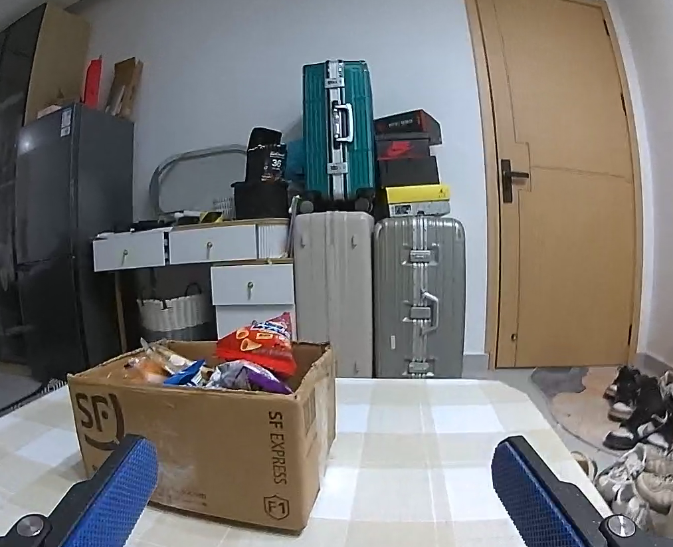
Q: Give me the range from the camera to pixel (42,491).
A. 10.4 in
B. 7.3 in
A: A
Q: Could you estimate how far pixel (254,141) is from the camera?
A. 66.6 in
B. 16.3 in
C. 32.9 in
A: A
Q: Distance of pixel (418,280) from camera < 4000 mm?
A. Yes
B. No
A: A
